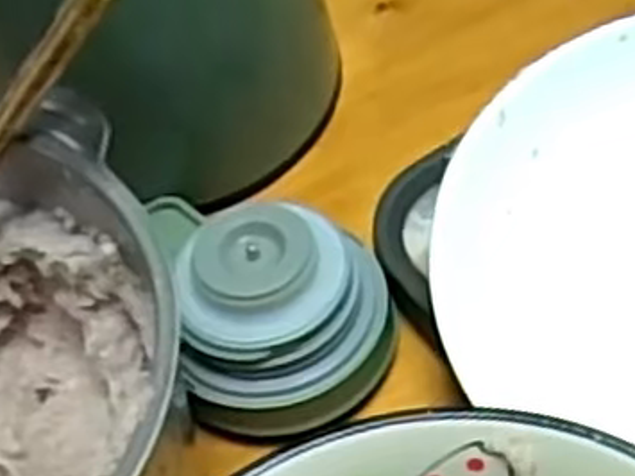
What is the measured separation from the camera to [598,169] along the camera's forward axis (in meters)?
0.405

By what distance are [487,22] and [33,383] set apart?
238 mm

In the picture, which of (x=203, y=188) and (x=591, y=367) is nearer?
(x=591, y=367)

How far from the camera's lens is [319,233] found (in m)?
0.388

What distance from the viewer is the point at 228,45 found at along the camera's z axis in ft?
1.449

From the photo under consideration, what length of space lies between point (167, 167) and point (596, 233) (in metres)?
0.160

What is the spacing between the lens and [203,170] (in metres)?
0.457

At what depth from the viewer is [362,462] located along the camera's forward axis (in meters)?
0.308

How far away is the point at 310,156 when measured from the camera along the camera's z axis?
1.559ft

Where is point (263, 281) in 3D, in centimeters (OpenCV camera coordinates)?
(-1.6, 1.4, 38.0)

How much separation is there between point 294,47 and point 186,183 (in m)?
0.066

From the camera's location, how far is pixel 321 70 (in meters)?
0.477

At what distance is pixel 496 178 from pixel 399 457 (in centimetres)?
12.5

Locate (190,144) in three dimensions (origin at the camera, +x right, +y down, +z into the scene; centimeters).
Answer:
(-4.5, -3.4, 45.0)

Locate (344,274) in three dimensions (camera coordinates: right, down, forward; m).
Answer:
(0.009, 0.012, 0.386)

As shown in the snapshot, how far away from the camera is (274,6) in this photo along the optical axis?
0.447m

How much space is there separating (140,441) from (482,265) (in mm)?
129

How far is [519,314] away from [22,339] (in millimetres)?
165

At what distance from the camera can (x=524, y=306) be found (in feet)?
1.195
